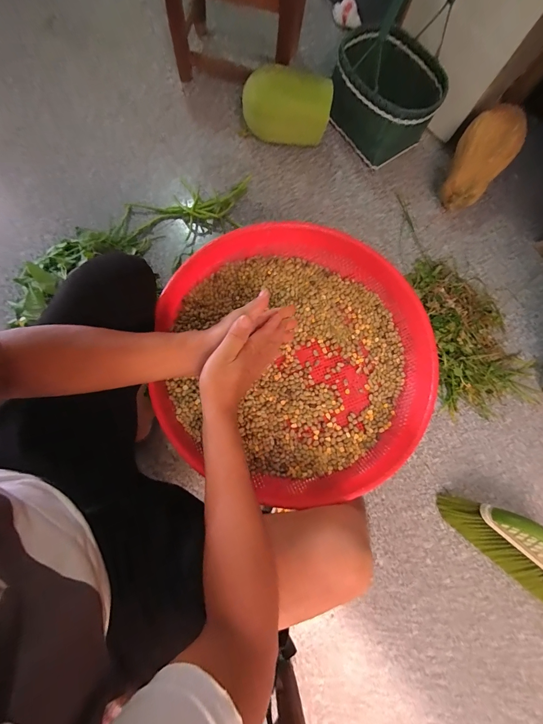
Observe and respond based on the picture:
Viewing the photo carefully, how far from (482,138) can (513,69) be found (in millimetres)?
180

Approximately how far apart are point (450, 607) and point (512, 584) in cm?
17.2

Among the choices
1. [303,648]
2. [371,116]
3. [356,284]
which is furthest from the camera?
[371,116]

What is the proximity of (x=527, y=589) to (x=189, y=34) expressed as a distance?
179.8 cm

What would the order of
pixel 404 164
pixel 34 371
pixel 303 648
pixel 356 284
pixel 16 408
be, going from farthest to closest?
pixel 404 164
pixel 303 648
pixel 356 284
pixel 16 408
pixel 34 371

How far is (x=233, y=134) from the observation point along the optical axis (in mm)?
922

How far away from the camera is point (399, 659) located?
69.3cm

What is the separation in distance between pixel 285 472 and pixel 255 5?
3.886 ft

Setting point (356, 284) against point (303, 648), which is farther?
point (303, 648)

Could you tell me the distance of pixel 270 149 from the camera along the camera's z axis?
36.32 inches

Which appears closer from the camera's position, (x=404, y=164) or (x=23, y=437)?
(x=23, y=437)

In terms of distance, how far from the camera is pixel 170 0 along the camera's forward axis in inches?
30.63

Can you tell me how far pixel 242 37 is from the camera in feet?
3.073

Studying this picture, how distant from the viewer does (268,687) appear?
0.833ft

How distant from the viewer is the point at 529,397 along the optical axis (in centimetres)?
84.5

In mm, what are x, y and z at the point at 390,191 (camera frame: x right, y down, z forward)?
(371, -532, 939)

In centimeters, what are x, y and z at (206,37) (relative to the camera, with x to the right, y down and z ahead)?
(-20.6, -104.0, 96.4)

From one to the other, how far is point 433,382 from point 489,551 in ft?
1.827

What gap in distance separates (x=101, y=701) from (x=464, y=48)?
132.4cm

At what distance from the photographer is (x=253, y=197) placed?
0.902 meters

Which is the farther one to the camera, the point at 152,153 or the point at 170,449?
the point at 152,153

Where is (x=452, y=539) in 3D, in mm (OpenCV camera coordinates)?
(454, 445, 754)

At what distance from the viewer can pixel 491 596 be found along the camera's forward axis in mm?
732
